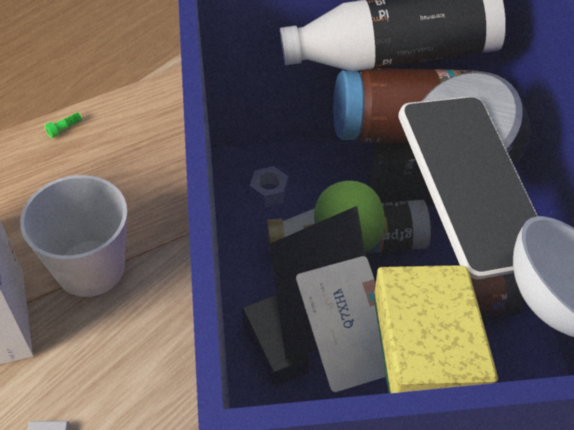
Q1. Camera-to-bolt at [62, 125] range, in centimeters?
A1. Its depth is about 82.7 cm.

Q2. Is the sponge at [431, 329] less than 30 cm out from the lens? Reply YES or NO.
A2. NO

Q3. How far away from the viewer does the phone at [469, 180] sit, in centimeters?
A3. The camera is 57.9 cm from the phone at [469, 180].

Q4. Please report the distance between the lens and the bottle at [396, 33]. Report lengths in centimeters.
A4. 65.8 cm, roughly.

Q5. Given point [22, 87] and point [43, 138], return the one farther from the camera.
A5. Point [22, 87] is the more distant one.

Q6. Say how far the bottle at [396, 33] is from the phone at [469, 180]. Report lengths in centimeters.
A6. Around 14.8 cm.

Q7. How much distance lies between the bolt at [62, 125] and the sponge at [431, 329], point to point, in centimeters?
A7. roughly 47.4 cm

